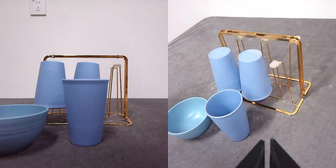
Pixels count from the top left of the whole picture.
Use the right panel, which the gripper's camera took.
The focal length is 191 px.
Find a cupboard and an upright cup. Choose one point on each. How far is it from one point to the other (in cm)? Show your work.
Cupboard: at (299, 62), depth ≈ 42.8 cm
Upright cup: at (229, 115), depth ≈ 37.2 cm
Difference across the image ≈ 18.4 cm
Depth difference = 42.8 − 37.2 = 5.6 cm
Total distance = √(difference across the image² + depth difference²) = √(18.4² + 5.6²) = 19.2 cm
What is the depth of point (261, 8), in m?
0.90
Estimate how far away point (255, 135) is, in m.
0.46
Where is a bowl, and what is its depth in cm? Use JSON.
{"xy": [184, 118], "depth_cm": 52.0}
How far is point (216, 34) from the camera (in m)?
0.92
